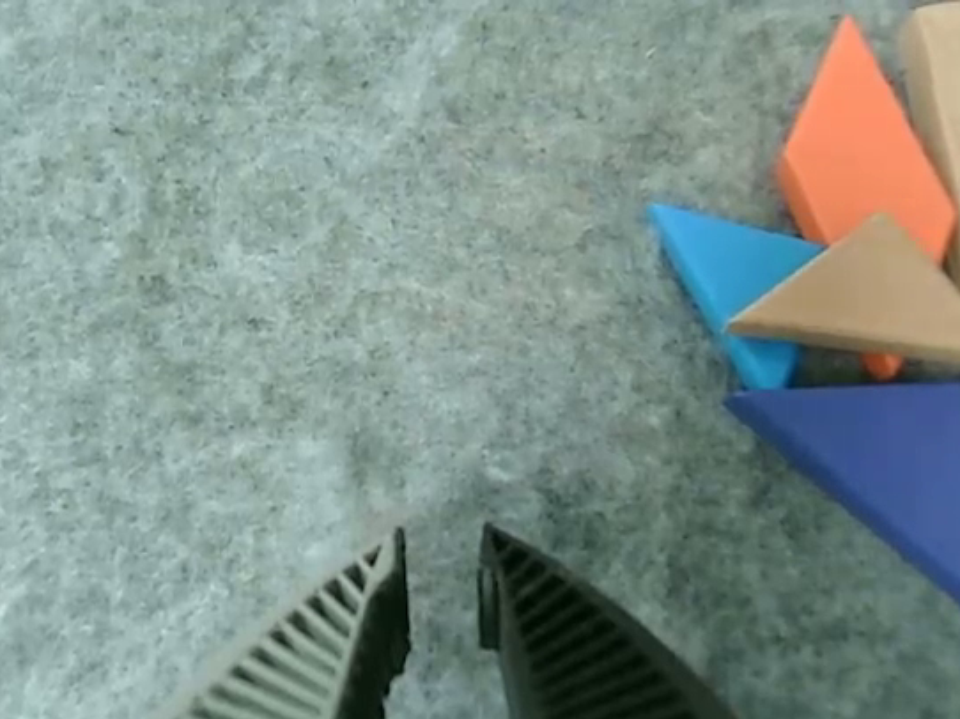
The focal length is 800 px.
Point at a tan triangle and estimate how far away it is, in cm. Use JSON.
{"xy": [872, 301], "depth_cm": 14.4}
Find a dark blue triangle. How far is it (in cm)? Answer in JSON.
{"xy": [916, 470], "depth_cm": 14.0}
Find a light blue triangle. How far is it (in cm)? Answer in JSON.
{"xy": [721, 266], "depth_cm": 15.2}
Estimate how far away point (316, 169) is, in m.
0.172
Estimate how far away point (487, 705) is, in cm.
14.0
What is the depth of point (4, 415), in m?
0.163
